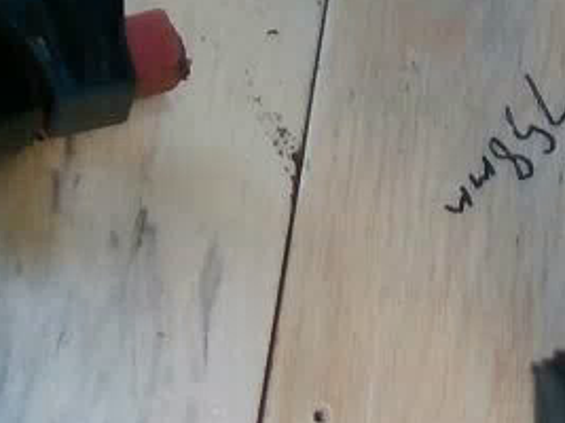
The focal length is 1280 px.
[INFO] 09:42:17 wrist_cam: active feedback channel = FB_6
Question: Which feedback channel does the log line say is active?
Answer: The active feedback channel is FB_6.

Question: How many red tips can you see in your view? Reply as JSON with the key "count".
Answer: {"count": 1}

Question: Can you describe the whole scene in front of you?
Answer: I'm looking at a pale wooden surface with dark smudges and specks on it. A dark part with a red tip reaches in at the top left, and a small dark shape shows at the bottom right edge. There is black handwriting on the wood at the upper right.

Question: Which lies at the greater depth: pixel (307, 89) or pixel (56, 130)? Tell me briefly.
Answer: Pixel (307, 89).

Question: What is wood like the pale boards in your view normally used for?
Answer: Building furniture or work surfaces.

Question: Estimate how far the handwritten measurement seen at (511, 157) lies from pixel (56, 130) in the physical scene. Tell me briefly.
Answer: Roughly 16.9 centimeters in a straight line.

